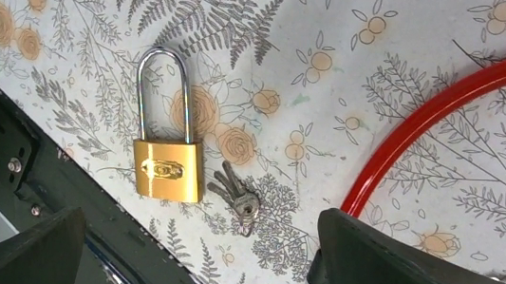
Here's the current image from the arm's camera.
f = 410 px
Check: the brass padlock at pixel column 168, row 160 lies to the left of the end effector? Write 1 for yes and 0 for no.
1
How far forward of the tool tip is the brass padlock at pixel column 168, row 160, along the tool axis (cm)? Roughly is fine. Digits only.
12
